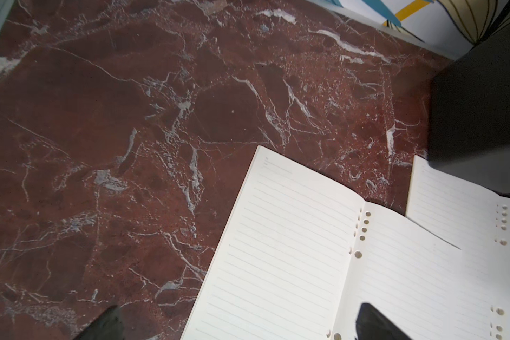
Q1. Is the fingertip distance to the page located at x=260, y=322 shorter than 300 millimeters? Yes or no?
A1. yes

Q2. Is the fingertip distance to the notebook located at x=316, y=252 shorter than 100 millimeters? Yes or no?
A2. no

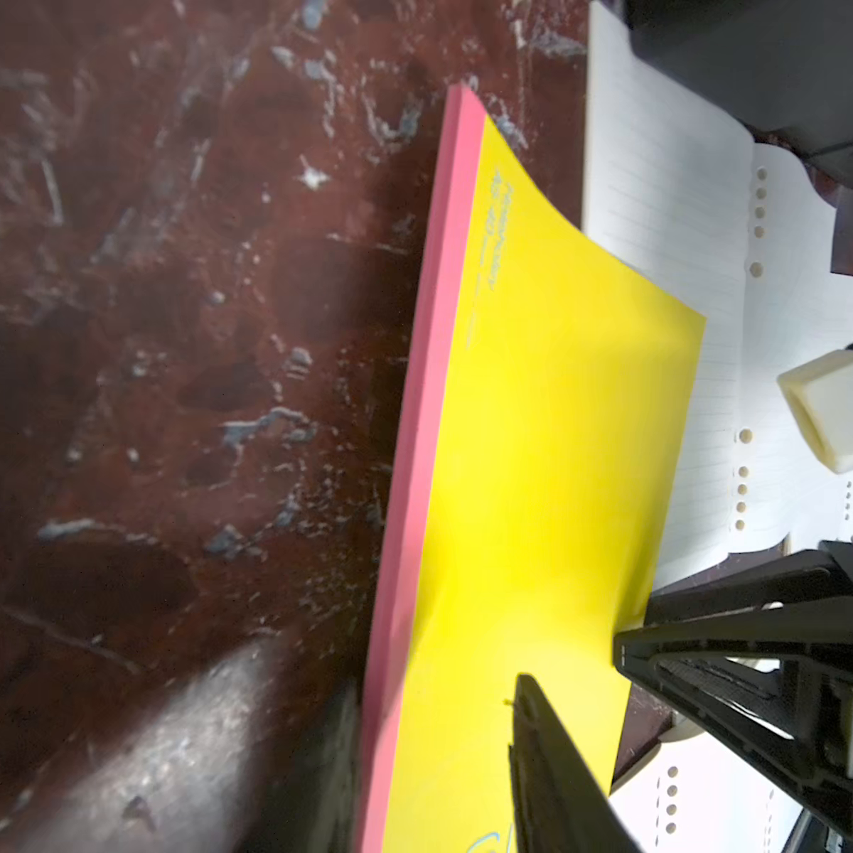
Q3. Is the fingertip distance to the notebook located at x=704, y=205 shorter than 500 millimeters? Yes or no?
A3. yes

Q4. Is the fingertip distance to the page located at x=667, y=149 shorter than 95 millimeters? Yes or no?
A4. no

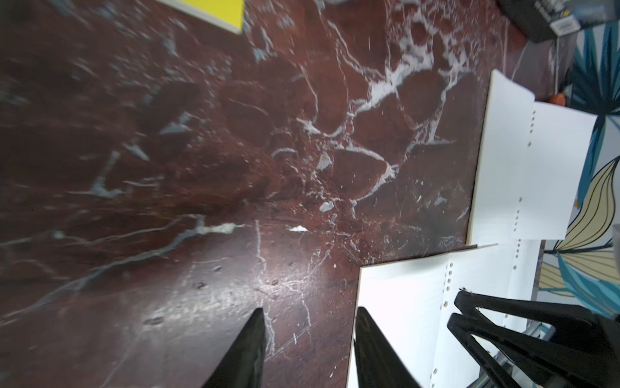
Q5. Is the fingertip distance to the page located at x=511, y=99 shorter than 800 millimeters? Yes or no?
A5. yes

